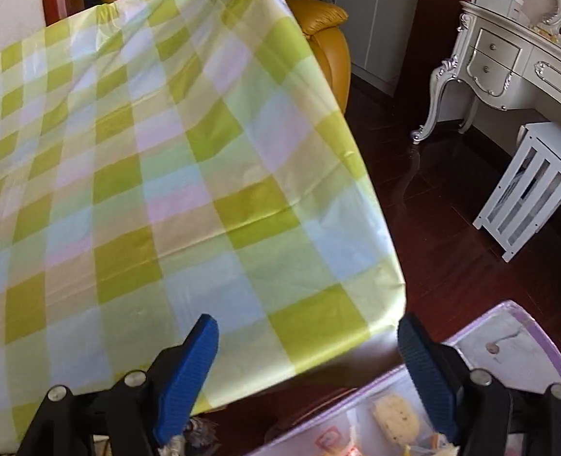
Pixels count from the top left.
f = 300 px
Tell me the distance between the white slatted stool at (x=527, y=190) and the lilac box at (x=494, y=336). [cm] about 85.3 cm
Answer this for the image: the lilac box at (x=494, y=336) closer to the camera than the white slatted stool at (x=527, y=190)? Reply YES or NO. YES
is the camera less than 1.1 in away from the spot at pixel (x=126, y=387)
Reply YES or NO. NO
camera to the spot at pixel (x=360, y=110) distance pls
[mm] about 1612 mm
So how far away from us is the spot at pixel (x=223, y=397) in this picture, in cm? about 15.6 cm
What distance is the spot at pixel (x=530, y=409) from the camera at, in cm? about 4.9 cm
